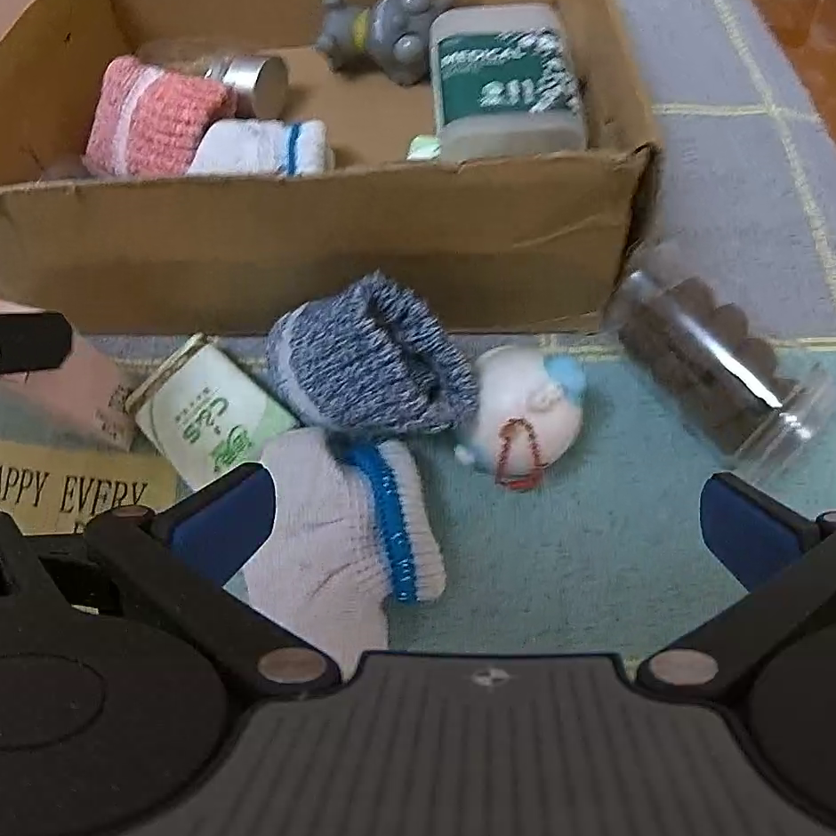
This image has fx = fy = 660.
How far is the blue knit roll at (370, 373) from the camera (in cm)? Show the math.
Real size ≈ 5.0 cm
Edges: (335, 295), (398, 435)
Size in the image = √((398 − 335)² + (435 − 295)²) = 154 px
Depth = focal length × real size ÷ size in the image = 660 × 5.0 ÷ 154 = 21.4 cm
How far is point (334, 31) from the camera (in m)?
0.33
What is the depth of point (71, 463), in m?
0.24
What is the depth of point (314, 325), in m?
0.21
